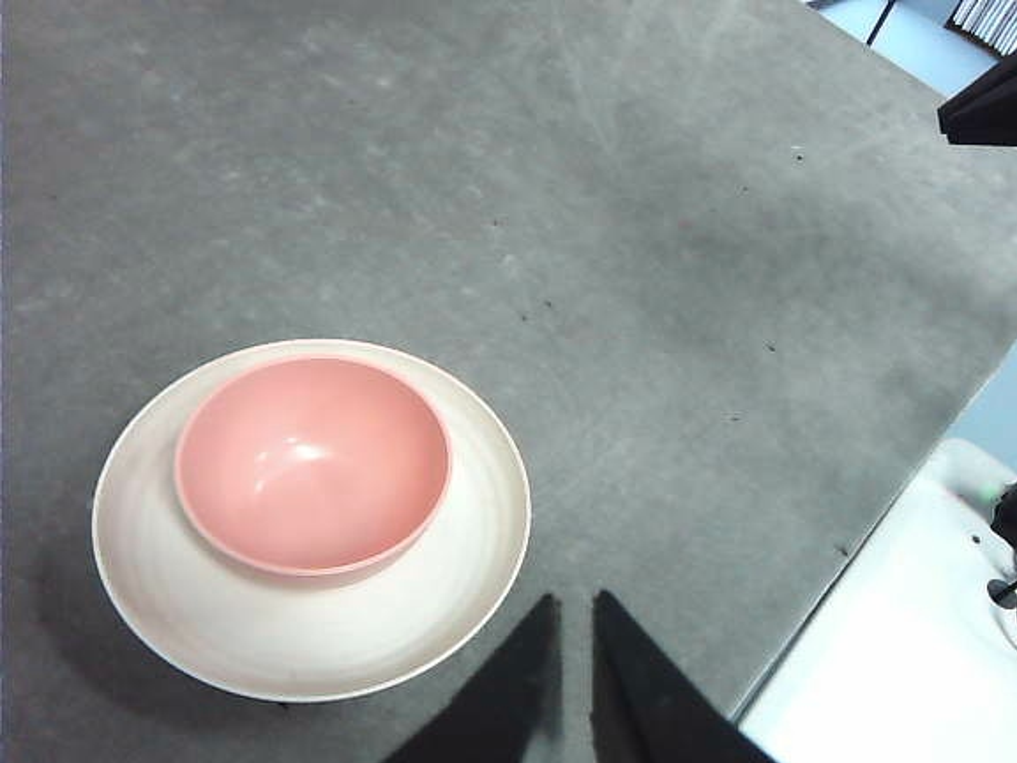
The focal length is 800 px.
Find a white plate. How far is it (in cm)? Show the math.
Pixel: (269, 636)
Endpoints: (92, 520), (530, 520)
Size in the image = 530 - 92 = 438 px
True size ≈ 19.3 cm
Distance from the camera = focal length · true size / size in the image = 800 · 19.3 / 438 = 35.3 cm
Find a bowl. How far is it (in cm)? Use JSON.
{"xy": [315, 458], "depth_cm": 41.9}
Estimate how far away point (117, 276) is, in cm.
46.9
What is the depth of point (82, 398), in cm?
41.9
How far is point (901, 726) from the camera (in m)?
0.42
